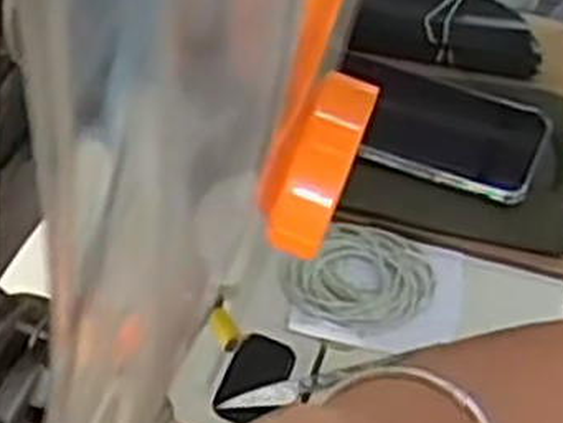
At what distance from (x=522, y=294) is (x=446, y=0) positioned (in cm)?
21.5

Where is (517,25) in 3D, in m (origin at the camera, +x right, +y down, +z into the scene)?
(0.147, -0.116, 0.692)

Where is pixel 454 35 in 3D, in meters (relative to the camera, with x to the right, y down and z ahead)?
(0.109, -0.110, 0.697)

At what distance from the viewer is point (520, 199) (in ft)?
1.996

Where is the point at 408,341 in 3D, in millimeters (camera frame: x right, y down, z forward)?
(63, 64, 551)

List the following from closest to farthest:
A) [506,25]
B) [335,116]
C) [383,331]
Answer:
[335,116], [383,331], [506,25]

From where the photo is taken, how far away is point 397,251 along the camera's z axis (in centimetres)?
58.9

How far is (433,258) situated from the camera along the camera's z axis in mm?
589

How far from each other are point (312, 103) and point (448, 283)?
0.460 metres

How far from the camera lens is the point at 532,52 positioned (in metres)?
0.699

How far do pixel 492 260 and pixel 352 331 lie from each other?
9.5cm

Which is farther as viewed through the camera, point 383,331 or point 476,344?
point 383,331

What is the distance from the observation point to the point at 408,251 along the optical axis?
58.9cm

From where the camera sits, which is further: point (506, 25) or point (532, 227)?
point (506, 25)

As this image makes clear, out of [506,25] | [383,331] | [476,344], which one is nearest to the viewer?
[476,344]

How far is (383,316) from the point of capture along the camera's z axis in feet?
1.831

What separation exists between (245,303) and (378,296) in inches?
2.72

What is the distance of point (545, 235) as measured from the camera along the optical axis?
0.599 m

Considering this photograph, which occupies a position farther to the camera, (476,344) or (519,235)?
(519,235)

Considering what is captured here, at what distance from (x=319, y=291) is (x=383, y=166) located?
0.092 metres

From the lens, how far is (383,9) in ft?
2.269

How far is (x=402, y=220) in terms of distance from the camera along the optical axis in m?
0.600
